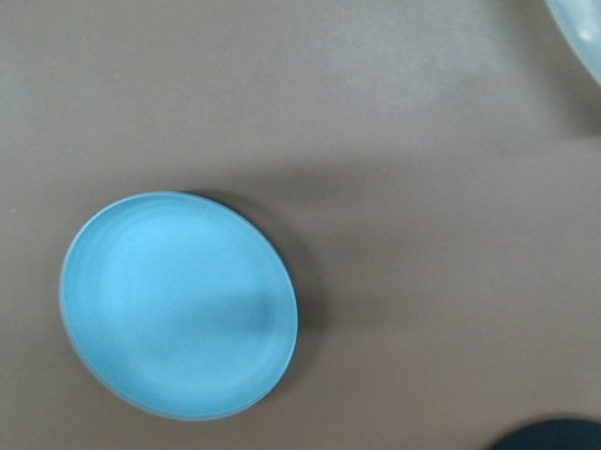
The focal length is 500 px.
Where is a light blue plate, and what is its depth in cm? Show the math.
Position in the image: (176, 295)
Endpoints: (61, 305), (295, 305)
Size in pixels = 295 - 61 = 234 px
Physical size: about 20.2 cm
Distance from the camera = focal length * physical size / size in pixels = 500 * 20.2 / 234 = 43.2 cm
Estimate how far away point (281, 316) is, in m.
0.417
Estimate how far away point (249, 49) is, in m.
0.354
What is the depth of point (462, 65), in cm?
34.2
